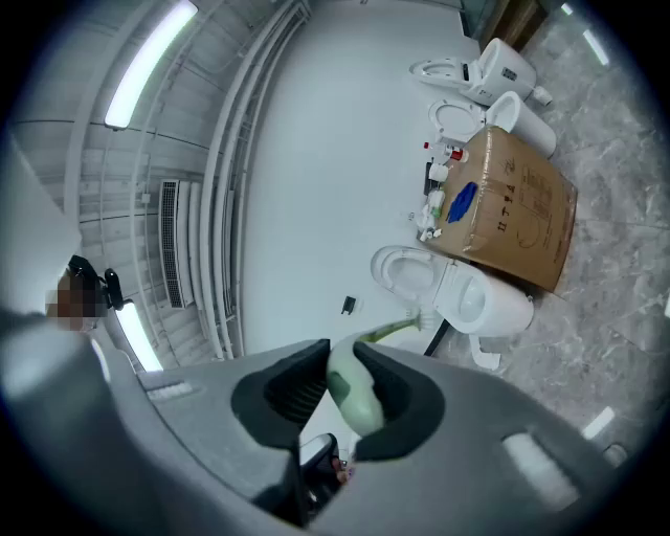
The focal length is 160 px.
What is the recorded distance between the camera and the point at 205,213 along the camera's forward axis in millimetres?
1286

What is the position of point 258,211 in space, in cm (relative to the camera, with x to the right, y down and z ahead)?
(-92.8, -59.7, 167.4)

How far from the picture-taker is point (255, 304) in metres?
1.972

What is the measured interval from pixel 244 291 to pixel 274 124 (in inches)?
85.10

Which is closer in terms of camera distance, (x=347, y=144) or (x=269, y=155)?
(x=347, y=144)

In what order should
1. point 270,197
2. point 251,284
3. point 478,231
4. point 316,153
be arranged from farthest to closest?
point 251,284, point 270,197, point 316,153, point 478,231

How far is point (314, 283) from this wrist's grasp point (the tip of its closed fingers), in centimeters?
158.0

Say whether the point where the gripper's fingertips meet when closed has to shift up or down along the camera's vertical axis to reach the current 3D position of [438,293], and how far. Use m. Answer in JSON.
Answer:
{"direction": "down", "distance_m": 0.163}

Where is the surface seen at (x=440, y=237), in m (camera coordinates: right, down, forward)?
(0.583, -0.151, 0.812)

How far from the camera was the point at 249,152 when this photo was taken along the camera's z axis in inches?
57.71

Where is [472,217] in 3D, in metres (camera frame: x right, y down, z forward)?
(0.528, -0.182, 0.501)

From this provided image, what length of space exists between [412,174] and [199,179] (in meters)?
2.226

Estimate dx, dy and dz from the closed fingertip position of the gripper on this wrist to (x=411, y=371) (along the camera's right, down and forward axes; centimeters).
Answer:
(4.3, -0.1, -4.2)

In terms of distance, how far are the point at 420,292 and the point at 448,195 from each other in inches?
26.57

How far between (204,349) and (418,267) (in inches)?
117.31

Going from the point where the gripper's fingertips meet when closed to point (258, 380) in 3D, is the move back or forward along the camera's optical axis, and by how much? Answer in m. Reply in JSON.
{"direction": "back", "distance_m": 0.052}

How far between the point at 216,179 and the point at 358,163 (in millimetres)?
1503

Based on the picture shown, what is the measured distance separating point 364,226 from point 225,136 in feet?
5.793

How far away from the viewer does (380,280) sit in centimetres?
117.4

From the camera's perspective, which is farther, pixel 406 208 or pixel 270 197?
pixel 270 197

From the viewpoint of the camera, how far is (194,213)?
1236mm

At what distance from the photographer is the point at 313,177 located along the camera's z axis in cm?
143.0

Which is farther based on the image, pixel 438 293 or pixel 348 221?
pixel 348 221

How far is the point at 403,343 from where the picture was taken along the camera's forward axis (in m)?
1.590

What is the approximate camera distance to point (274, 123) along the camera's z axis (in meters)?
1.415

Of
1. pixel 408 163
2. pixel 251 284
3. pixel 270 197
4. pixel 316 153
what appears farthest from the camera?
pixel 251 284

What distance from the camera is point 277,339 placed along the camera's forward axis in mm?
2014
